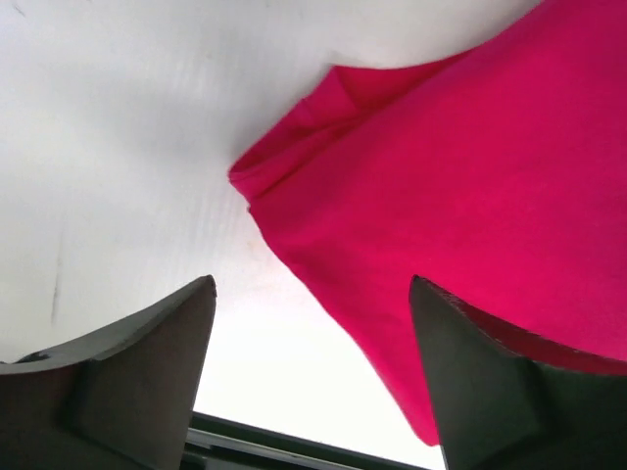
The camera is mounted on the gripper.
Point [418, 258] nearer to the lens than point [118, 58]?

No.

Point [95, 302] nearer to the lens than point [368, 122]?

No.

Point [407, 437] nearer to the lens than point [571, 278]?

No.

